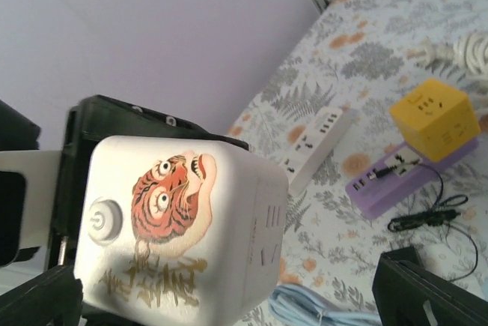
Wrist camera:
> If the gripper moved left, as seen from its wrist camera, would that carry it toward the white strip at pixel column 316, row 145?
no
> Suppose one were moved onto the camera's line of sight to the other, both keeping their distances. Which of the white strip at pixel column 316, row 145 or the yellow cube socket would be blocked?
the white strip
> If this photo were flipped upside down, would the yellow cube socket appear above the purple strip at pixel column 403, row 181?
no
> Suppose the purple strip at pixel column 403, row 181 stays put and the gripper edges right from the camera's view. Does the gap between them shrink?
yes
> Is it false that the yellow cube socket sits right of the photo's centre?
no
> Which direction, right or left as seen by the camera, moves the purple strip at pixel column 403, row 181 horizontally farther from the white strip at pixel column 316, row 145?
right
